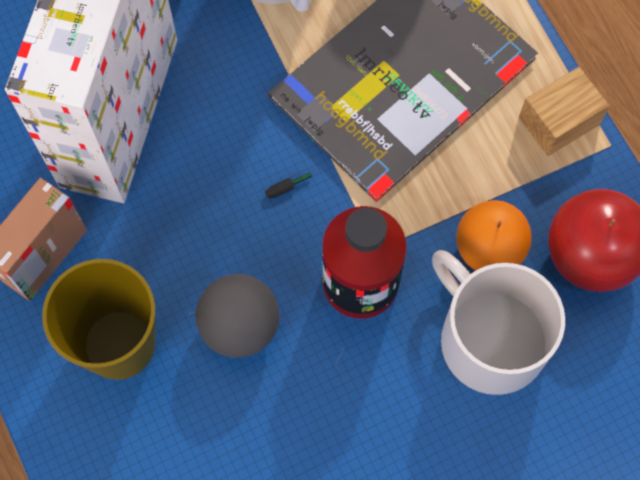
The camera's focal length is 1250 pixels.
From the viewpoint of this photo, the box at 92,87 is 89 cm away.
The straight-line distance between the cup at 102,318 and the bottle at 362,261 is 24 cm.
The camera's distance to pixel 463,444 comes out to 99 cm.
The range from the camera to the cup at 102,318 is 102 cm.
